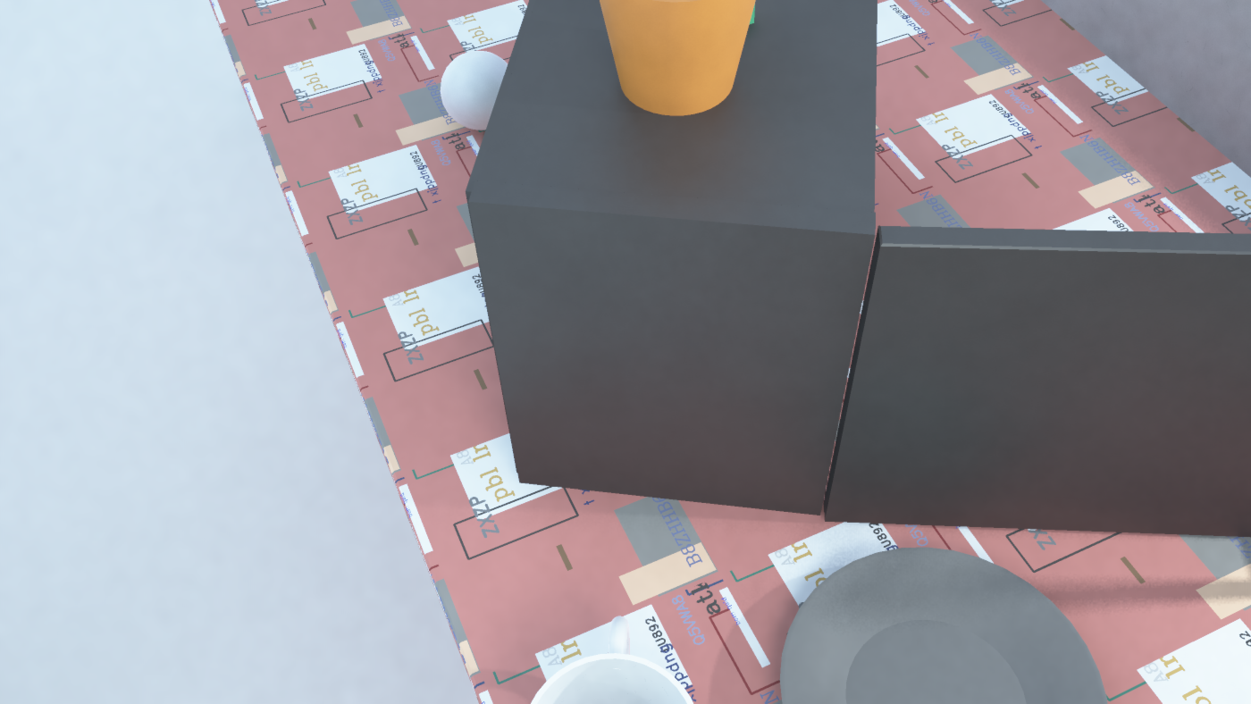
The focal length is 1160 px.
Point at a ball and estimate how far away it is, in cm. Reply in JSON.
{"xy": [472, 88], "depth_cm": 96.9}
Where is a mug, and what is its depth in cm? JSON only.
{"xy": [613, 678], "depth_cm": 63.4}
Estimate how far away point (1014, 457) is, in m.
0.69
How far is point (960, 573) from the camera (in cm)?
71.5
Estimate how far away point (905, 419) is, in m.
0.67
